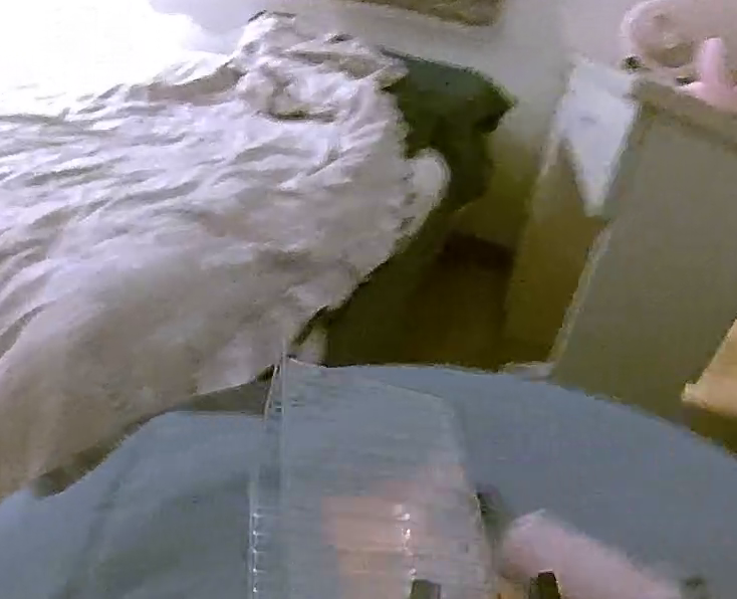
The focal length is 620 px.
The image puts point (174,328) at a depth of 478 millimetres.
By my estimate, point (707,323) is 702 millimetres from the camera.
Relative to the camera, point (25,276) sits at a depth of 501 millimetres.
